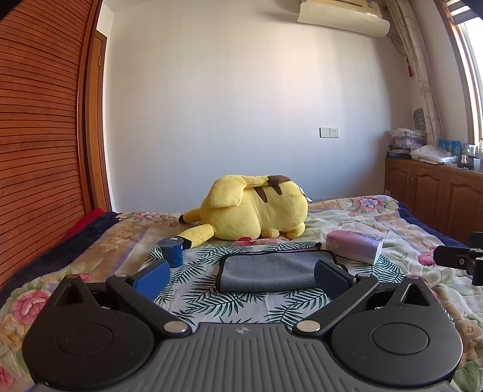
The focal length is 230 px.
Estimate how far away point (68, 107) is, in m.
0.608
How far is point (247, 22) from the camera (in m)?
1.403
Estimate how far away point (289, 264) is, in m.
0.524
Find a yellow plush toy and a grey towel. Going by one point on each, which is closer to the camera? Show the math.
Yellow plush toy: pixel (240, 206), depth ~ 73.6 cm
Grey towel: pixel (280, 271), depth ~ 49.7 cm
Depths: 49.7 < 73.6
Closer: grey towel
